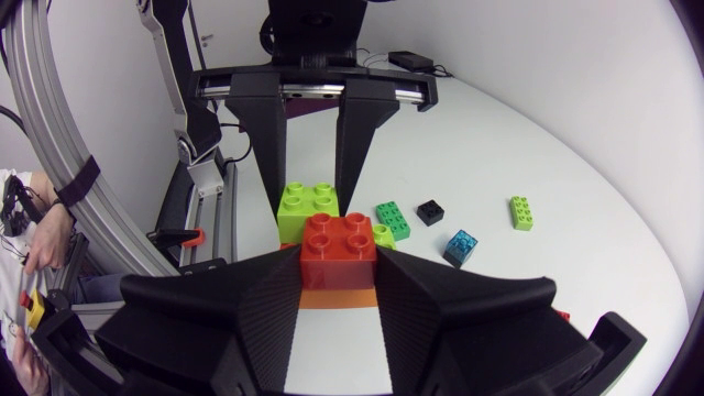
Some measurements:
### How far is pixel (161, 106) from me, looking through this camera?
171.2 cm

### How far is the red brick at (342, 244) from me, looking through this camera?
10.4 cm

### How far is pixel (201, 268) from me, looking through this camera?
28.6 cm

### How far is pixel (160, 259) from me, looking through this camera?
18.0 cm

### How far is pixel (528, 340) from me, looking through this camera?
2.8 cm

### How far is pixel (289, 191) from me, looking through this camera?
14.0 cm

